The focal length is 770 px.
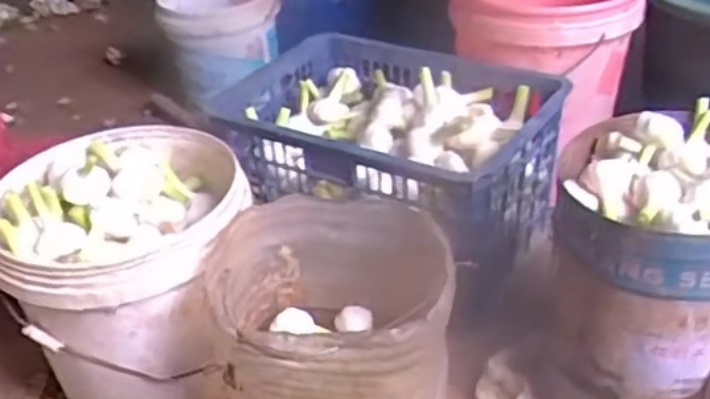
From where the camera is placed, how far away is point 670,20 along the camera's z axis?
4.072 feet

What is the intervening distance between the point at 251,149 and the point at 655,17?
2.188ft

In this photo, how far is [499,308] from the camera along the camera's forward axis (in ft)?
3.730

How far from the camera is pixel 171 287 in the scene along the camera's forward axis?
0.827 m

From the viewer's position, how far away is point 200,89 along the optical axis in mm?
1793

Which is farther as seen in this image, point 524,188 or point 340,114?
point 340,114

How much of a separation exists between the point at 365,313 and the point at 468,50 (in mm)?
565

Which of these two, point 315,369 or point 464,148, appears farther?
point 464,148

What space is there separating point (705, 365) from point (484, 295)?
14.61 inches

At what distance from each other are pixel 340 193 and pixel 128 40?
1.503 m

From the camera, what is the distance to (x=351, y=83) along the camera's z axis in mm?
1388

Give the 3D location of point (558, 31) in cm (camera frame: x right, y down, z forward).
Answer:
(31.7, -26.1, 121.3)

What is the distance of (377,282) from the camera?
0.937 metres

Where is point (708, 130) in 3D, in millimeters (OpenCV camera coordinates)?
(417, -82, 914)

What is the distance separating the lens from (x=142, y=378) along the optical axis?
899 mm

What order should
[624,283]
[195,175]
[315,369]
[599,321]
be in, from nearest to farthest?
1. [315,369]
2. [624,283]
3. [599,321]
4. [195,175]

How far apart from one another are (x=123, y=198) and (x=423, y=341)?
44.9 cm

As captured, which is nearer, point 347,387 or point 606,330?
point 347,387

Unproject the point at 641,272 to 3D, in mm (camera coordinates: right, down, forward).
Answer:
(284, 73, 757)

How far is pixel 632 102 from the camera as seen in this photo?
1298 mm

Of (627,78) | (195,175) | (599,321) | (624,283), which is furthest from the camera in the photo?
(627,78)

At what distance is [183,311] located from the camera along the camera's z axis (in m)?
0.848

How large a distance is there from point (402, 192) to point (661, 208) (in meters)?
0.389
